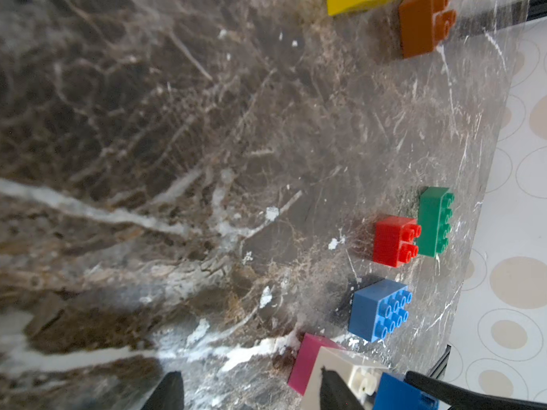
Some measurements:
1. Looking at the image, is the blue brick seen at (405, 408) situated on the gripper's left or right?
right
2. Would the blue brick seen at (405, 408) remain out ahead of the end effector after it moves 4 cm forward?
no
